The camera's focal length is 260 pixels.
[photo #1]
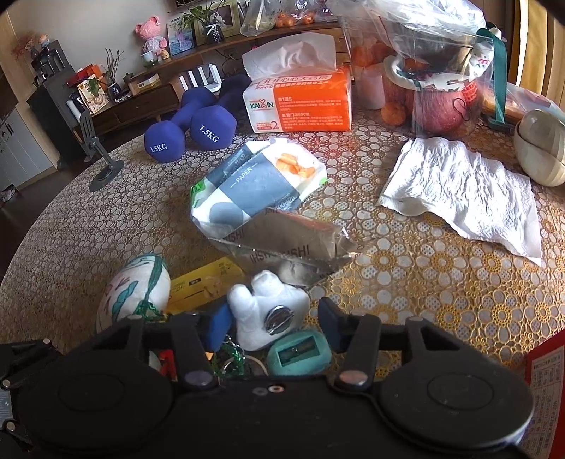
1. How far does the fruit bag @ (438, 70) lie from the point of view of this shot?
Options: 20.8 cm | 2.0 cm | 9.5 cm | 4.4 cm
20.8 cm
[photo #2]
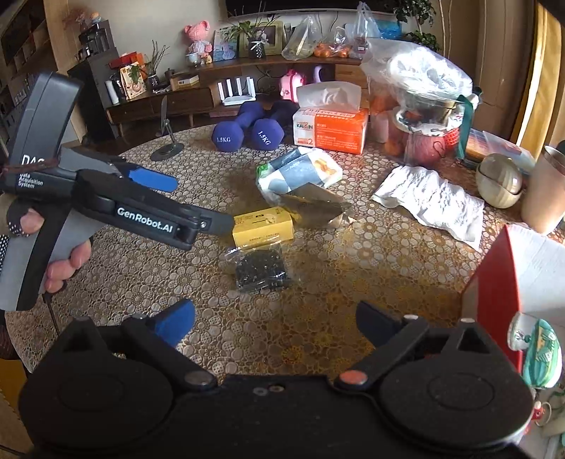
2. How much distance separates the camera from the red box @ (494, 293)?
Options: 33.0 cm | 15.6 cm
15.6 cm
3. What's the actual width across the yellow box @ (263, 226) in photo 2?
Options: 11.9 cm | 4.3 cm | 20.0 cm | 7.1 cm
4.3 cm
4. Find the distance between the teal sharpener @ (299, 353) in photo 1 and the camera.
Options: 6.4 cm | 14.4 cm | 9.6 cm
14.4 cm
